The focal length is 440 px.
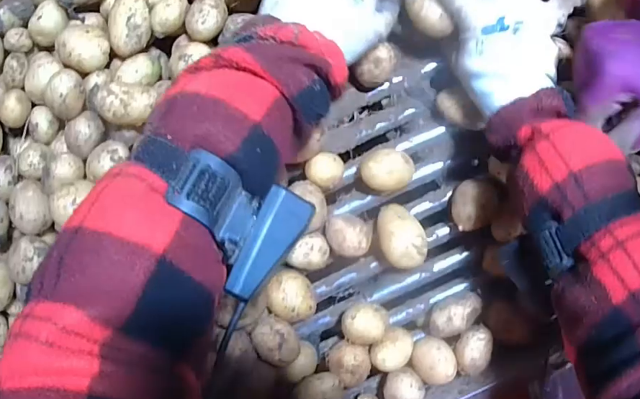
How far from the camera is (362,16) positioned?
0.306 meters

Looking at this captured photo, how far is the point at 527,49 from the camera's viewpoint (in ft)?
1.034

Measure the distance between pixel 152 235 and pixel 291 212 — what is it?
0.284 ft

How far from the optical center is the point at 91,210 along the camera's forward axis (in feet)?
0.681

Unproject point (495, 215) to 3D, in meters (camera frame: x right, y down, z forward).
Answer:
(0.165, 0.014, 0.395)

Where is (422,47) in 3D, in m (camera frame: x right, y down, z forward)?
(0.091, -0.148, 0.399)

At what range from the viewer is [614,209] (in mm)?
239

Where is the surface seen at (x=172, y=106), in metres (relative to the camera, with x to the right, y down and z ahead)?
(-0.087, -0.054, 0.244)

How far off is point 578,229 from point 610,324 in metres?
0.067

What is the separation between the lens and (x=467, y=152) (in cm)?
41.1

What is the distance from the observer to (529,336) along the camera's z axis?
408 mm

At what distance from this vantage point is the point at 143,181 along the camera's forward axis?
0.722ft

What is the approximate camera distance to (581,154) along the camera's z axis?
0.250 meters

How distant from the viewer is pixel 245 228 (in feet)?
0.838
